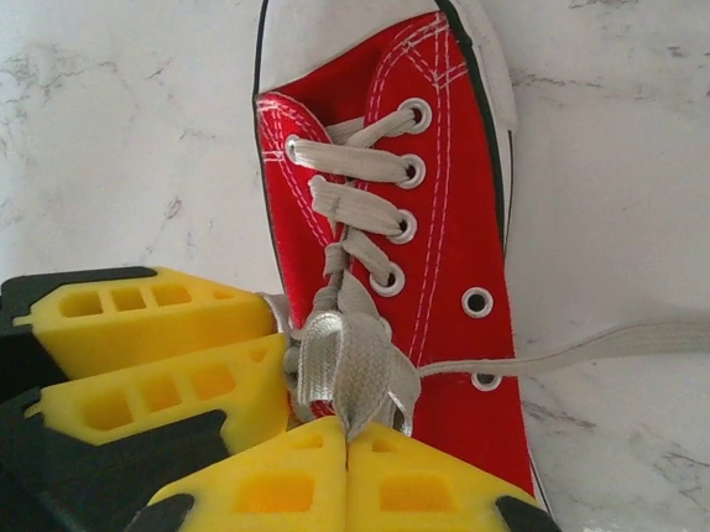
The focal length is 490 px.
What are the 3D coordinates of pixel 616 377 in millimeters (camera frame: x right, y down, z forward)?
(79, 34, 148)

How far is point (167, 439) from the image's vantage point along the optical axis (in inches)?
3.95

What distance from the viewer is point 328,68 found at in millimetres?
146

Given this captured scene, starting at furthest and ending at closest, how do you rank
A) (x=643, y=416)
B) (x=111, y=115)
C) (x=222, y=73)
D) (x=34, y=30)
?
(x=34, y=30)
(x=111, y=115)
(x=222, y=73)
(x=643, y=416)

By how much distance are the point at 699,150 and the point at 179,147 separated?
0.21 m

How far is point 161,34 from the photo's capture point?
24.3cm

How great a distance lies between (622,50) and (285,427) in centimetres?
14.4

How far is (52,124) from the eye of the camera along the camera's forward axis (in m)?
0.30

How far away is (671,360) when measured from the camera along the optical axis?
141mm

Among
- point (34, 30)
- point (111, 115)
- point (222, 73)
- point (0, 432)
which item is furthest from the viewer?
point (34, 30)

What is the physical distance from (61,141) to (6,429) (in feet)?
0.82

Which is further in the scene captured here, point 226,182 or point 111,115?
point 111,115

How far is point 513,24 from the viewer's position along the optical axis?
15.8 centimetres

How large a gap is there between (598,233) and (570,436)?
64 mm

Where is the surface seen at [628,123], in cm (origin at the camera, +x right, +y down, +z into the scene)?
(8.1, -4.2, 14.4)

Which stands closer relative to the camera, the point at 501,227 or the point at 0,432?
the point at 0,432

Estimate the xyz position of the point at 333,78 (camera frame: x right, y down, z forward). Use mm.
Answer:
(-7, -57, 147)

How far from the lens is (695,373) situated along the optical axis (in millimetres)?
138

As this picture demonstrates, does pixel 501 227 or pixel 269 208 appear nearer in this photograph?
pixel 501 227

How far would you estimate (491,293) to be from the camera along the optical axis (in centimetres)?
13.1

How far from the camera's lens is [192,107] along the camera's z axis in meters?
0.23
